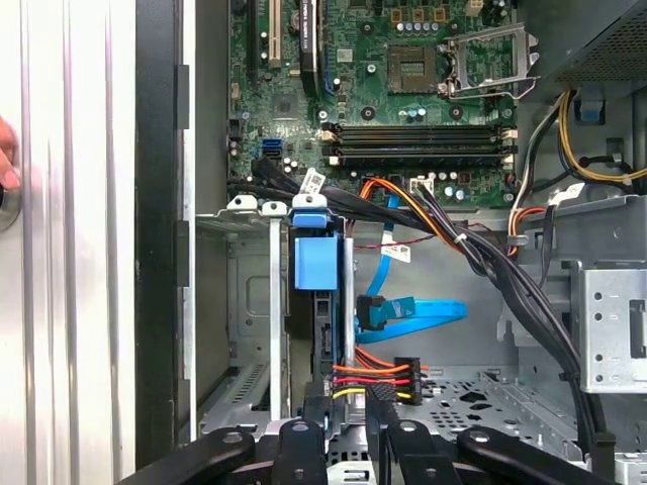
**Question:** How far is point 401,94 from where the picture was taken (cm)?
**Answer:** In this image, the depth of point 401,94 is roughly 34.7 centimetres.

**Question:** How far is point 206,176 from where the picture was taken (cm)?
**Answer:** In this image, the depth of point 206,176 is roughly 28.4 centimetres.

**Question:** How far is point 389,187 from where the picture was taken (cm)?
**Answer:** In this image, the depth of point 389,187 is roughly 30.6 centimetres.

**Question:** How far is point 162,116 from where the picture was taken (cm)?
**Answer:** In this image, the depth of point 162,116 is roughly 19.0 centimetres.

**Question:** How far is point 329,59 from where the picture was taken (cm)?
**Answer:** In this image, the depth of point 329,59 is roughly 34.9 centimetres.

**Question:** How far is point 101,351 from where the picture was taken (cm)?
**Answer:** In this image, the depth of point 101,351 is roughly 37.0 centimetres.

